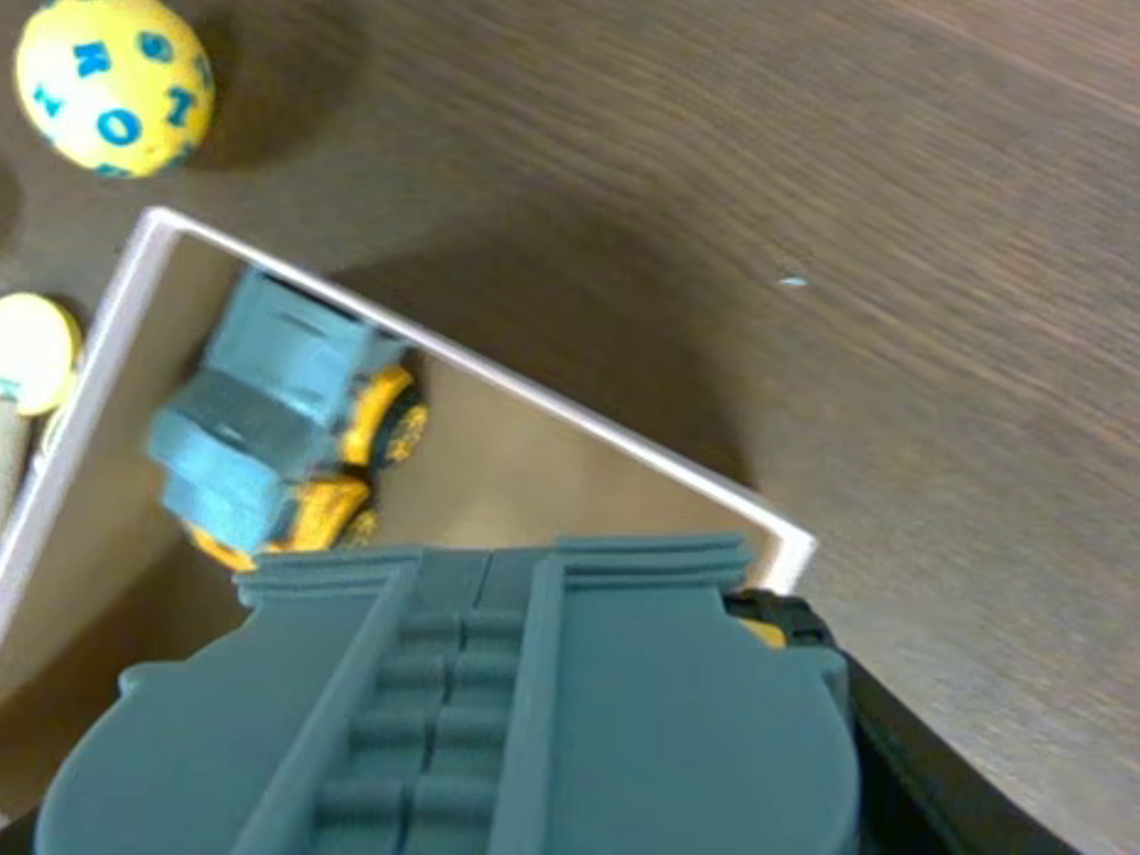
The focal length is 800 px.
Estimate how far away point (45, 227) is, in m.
0.340
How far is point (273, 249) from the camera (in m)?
0.318
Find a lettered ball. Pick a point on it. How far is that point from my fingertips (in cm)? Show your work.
Where the fingertips would meet: at (492, 703), depth: about 9.5 cm
Lettered ball: at (116, 92), depth: about 27.1 cm
Ahead = object depth - fingertip depth = 27.1 - 9.5 = 17.6 cm
Right of the fingertips: about -12.9 cm
Down from the fingertips: about -14.4 cm
Total distance = sqrt(ahead^2 + right^2 + down^2) = sqrt(17.6^2 + (-12.9)^2 + (-14.4)^2) = 26.1 cm
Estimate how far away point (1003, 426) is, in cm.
26.1
